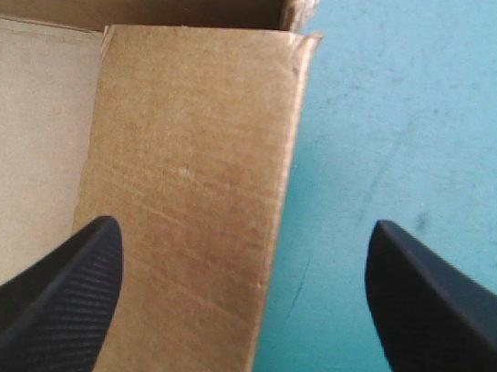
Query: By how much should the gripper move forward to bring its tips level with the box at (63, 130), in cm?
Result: 11.7cm.
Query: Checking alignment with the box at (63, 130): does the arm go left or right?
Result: Left.
